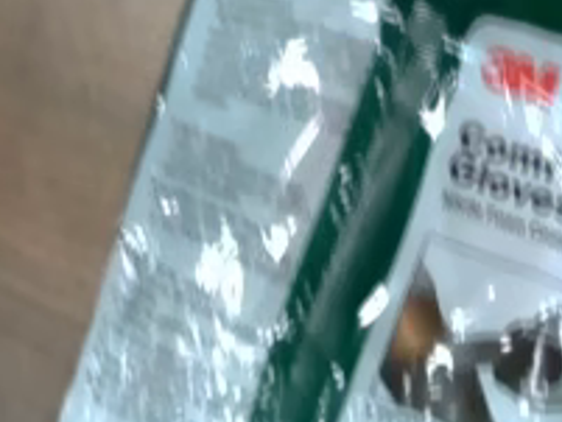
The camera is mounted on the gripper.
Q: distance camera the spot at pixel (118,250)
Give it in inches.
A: 9.1 in, roughly.
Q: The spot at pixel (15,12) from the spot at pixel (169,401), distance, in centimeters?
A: Approximately 11.6 cm.
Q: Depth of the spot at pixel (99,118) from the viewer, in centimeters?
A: The camera is 24.6 cm from the spot at pixel (99,118).
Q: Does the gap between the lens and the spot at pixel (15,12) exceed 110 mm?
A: Yep
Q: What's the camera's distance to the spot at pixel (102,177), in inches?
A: The spot at pixel (102,177) sits about 9.7 in away.
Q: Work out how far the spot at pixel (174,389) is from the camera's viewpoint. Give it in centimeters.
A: About 22.3 cm from the camera.
